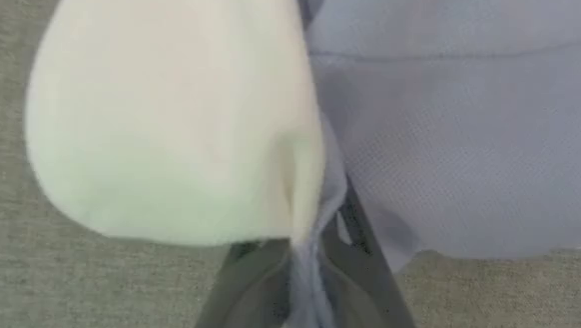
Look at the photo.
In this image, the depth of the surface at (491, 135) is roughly 14 centimetres.
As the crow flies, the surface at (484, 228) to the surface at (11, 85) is 13 centimetres.
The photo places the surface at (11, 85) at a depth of 12 centimetres.
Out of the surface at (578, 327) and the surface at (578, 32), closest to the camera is the surface at (578, 32).
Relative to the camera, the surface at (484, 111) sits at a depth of 13 centimetres.
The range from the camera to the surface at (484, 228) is 14 centimetres.
